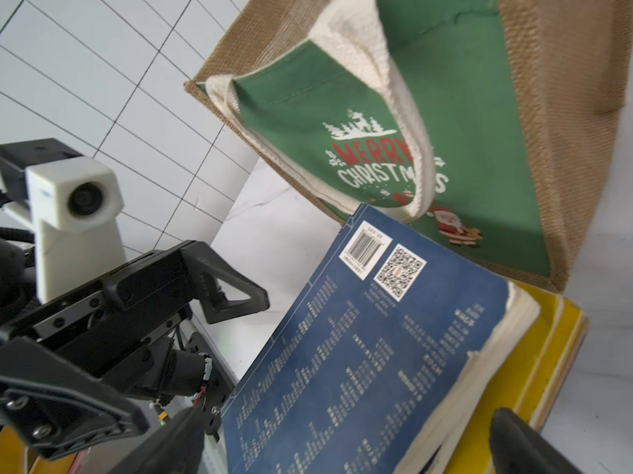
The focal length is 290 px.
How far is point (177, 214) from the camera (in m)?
0.685
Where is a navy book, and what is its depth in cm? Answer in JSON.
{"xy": [402, 326], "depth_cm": 14.7}
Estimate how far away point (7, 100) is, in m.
0.477
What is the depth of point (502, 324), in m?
0.115
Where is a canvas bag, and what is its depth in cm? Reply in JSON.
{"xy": [437, 109], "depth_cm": 15.2}
